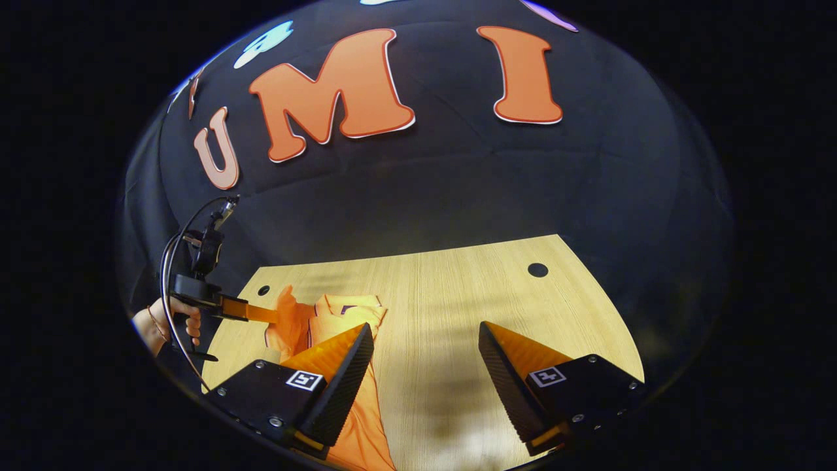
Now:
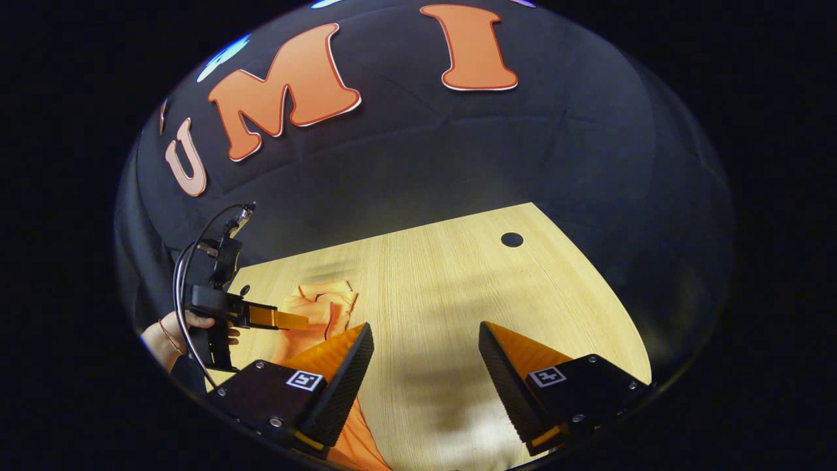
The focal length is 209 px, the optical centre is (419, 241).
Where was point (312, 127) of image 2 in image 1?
[362, 140]
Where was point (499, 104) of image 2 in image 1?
[543, 138]
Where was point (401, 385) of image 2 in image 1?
[423, 399]
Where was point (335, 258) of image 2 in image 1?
[364, 270]
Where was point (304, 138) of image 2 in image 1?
[351, 150]
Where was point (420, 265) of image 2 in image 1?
[450, 287]
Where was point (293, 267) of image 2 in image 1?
[318, 274]
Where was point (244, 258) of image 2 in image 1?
[265, 259]
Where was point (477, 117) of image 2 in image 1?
[520, 150]
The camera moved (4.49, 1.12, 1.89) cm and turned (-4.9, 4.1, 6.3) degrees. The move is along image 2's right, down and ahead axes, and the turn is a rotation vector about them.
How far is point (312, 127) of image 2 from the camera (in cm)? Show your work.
Match in image 1: (362, 140)
Lens distortion: too large to triangulate
Depth: about 32.1 cm
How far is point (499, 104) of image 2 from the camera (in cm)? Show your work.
Match in image 1: (543, 138)
Lens distortion: too large to triangulate
Depth: about 31.1 cm
